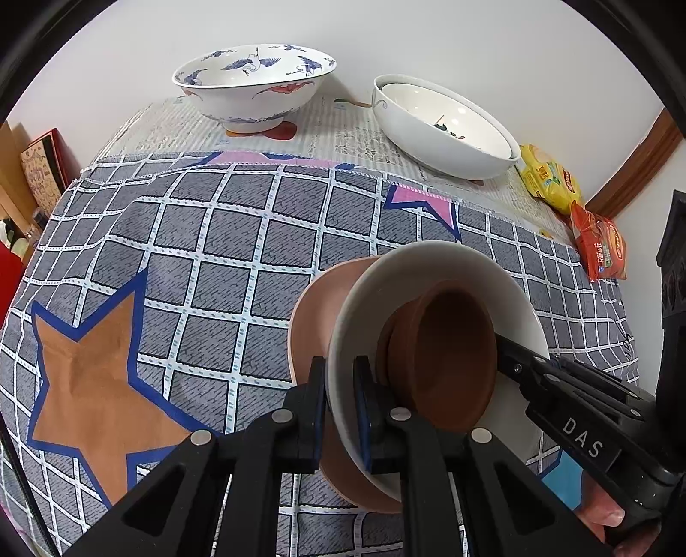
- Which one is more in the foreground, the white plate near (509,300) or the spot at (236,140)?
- Going with the white plate near (509,300).
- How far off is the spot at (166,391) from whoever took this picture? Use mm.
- Looks like 129 mm.
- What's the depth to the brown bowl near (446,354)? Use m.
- I'd say 0.124 m.
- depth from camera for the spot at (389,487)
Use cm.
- It's 7.7 cm away.
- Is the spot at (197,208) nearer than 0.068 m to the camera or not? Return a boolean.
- false
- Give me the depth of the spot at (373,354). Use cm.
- Roughly 11.1 cm.
